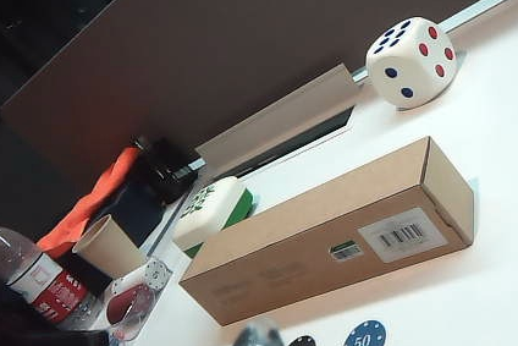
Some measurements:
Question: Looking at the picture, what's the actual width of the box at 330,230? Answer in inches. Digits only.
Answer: 3.6

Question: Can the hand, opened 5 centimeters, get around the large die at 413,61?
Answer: No.

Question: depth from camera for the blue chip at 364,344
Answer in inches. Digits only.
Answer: 16.2

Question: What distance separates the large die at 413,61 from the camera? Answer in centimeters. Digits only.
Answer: 63.6

